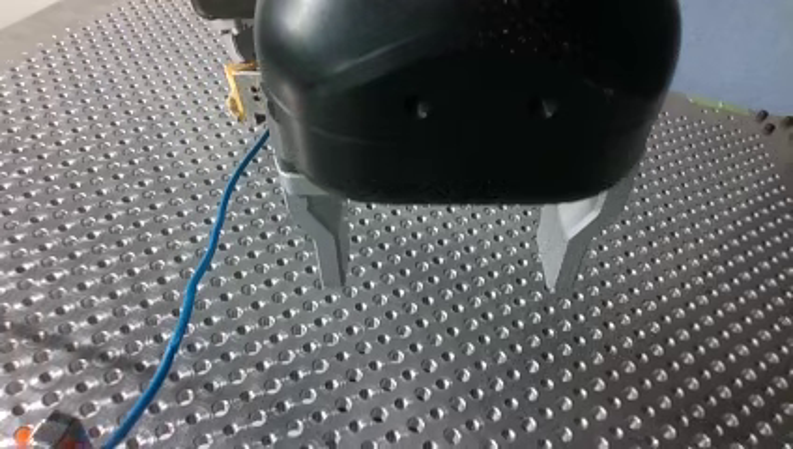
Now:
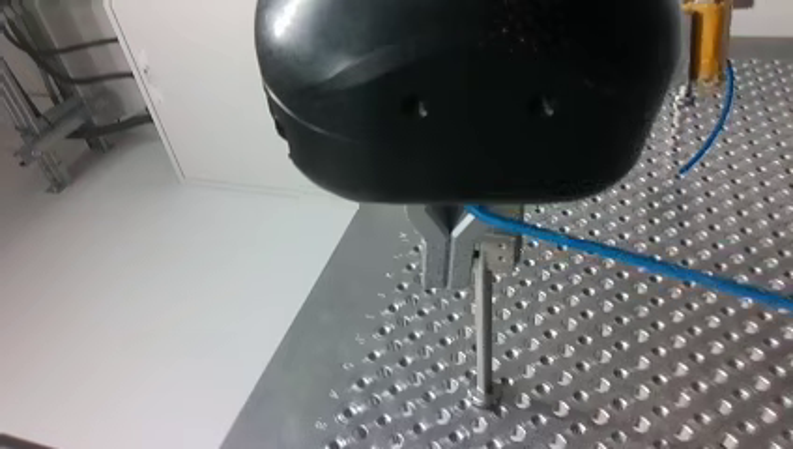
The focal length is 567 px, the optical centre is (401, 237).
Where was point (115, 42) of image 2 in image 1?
out of view
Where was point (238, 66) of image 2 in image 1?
out of view
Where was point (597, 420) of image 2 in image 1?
out of view
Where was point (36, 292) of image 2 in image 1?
out of view
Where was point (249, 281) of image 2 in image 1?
out of view
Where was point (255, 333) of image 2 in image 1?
out of view
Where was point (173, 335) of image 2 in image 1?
out of view
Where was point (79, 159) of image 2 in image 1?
out of view
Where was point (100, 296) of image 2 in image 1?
out of view
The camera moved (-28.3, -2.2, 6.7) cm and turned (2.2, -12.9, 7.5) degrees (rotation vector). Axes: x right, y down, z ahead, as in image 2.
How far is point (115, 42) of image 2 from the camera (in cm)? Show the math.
In image 1: out of view, so can't triangulate
Estimated depth: about 177.0 cm
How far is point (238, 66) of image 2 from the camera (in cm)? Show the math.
In image 1: out of view, so can't triangulate
Estimated depth: about 143.4 cm
